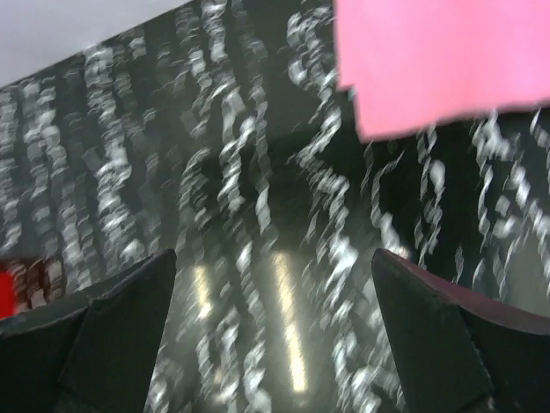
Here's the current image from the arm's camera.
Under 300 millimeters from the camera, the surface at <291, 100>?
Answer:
no
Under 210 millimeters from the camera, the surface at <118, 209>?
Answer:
no
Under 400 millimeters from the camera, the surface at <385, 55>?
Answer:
yes
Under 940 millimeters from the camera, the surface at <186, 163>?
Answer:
yes
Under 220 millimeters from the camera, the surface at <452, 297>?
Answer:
yes
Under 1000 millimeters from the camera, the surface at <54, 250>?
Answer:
yes
